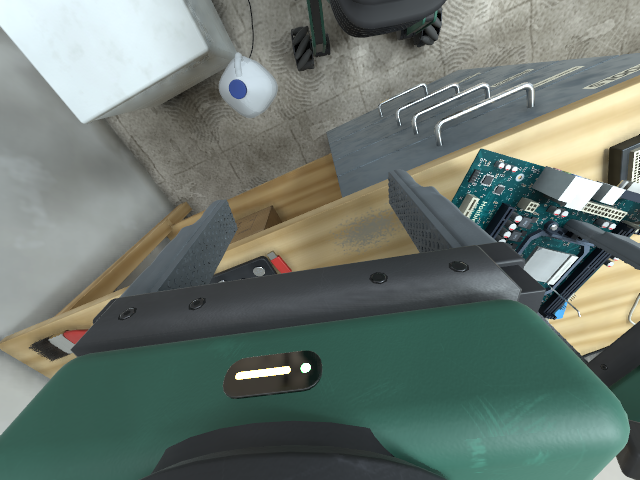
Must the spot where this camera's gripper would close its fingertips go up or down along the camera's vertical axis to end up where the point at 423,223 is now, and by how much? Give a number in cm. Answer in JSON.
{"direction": "down", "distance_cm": 2.0}

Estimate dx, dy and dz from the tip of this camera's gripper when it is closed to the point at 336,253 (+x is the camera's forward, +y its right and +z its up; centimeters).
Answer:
(25.8, 3.6, -5.0)

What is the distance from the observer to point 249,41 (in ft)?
3.01

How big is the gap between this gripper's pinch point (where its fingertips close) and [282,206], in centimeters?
85.8

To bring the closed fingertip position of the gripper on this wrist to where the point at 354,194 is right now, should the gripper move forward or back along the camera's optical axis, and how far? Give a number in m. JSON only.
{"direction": "forward", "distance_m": 0.222}

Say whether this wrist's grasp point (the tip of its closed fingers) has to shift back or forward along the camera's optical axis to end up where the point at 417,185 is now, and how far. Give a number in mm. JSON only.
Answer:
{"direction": "back", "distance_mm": 39}

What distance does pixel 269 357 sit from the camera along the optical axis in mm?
53

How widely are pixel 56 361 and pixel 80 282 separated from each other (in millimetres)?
245

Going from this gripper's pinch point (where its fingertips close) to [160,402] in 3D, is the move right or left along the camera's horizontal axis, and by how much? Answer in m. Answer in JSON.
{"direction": "left", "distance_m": 0.022}

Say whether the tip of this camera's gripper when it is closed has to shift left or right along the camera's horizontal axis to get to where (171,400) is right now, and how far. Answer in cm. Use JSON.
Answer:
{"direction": "left", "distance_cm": 2.0}

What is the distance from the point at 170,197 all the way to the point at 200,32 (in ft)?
2.56

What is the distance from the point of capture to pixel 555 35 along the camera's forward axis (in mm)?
924

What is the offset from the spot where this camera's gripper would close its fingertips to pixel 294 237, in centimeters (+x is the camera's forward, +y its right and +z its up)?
(24.0, -3.4, -2.3)

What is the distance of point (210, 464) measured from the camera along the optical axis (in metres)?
0.03

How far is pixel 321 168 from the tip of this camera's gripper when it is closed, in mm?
801

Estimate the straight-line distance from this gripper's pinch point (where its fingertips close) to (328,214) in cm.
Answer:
22.2

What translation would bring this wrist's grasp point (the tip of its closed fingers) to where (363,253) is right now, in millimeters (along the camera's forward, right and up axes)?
(259, 81, -50)

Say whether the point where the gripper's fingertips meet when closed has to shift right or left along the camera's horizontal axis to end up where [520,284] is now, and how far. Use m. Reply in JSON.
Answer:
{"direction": "right", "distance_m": 0.064}

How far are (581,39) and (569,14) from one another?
0.10 meters

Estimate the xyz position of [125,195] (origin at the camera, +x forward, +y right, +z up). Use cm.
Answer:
(99.4, -73.8, 16.9)
